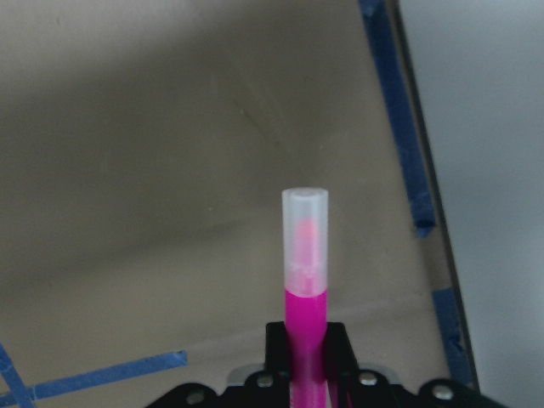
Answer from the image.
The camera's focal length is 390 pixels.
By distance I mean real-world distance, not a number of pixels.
Operator: Distance between the point at 115,298 and the point at 31,195 please
Robot: 2.6 inches
Operator: What is the depth value of the point at 483,391?
Robot: 8.0 inches
Operator: Depth estimate for the point at 31,195, please.
Robot: 7.6 inches
Operator: Distance from camera: which is greater, the point at 265,36 or the point at 115,298?
Robot: The point at 115,298
